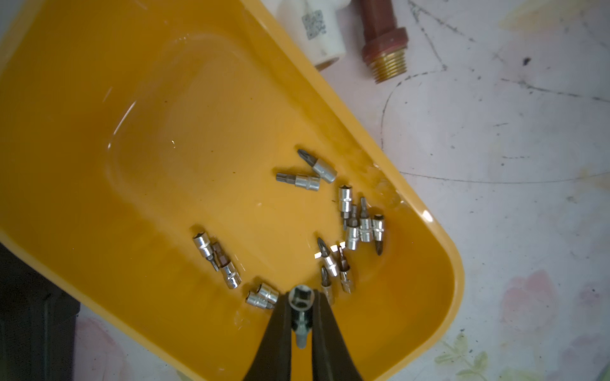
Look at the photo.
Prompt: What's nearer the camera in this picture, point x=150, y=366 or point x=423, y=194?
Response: Point x=423, y=194

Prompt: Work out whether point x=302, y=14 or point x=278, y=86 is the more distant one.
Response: Point x=278, y=86

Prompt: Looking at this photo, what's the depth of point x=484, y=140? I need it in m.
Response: About 0.164 m

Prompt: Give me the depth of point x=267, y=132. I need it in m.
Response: About 0.155 m

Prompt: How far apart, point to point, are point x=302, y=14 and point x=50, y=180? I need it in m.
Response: About 0.166 m

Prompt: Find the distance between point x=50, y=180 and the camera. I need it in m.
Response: About 0.123 m

